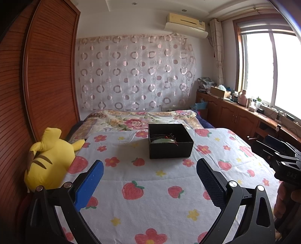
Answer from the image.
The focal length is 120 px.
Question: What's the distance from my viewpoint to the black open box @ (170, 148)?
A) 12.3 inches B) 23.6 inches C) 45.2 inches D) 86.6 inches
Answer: A

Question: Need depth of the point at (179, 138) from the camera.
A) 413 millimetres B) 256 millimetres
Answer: A

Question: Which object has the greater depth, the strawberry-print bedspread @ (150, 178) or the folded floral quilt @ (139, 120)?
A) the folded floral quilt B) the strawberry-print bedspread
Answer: A

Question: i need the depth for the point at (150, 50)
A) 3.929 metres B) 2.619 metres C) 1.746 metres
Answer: C

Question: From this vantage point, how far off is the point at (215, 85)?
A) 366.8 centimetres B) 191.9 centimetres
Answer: B

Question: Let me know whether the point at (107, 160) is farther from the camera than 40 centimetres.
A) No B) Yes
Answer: A

